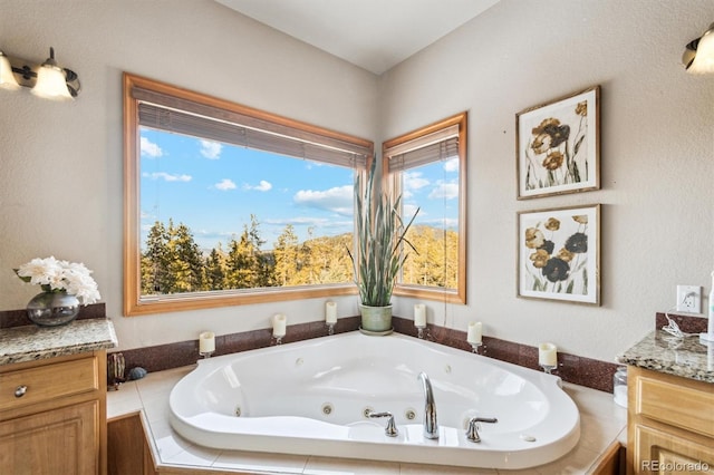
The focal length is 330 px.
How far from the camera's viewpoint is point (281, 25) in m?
2.27

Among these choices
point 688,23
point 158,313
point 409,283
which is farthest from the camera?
point 409,283

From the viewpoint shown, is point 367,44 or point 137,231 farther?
point 367,44

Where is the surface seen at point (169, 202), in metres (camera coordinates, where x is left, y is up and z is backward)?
(1.13, 0.21, -1.98)

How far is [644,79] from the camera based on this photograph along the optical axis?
1.51 m

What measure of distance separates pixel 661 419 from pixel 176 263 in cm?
229

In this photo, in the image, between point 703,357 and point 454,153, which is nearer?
point 703,357

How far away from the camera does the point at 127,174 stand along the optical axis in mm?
1755

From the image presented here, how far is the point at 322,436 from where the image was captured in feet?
3.70

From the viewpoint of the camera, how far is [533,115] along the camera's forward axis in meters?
1.87

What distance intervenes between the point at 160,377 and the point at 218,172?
4.08ft

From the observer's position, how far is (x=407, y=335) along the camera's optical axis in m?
2.56

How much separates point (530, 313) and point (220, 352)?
6.09 feet

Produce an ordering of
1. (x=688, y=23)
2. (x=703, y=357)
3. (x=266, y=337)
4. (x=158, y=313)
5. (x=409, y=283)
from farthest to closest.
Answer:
(x=409, y=283), (x=266, y=337), (x=158, y=313), (x=688, y=23), (x=703, y=357)

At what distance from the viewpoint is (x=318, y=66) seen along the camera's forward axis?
8.27 ft

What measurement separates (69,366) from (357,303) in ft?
6.07

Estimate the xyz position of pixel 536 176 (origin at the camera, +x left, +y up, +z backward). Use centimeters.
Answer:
(-100, 34, -186)

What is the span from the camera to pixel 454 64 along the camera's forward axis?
2.29 meters

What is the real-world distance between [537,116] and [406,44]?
117 cm

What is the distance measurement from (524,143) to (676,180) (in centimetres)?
70

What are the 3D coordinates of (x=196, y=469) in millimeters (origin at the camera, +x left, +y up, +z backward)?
(501, -728, -1037)

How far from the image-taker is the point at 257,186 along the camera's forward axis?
91.3 inches

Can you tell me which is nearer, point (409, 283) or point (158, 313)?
point (158, 313)
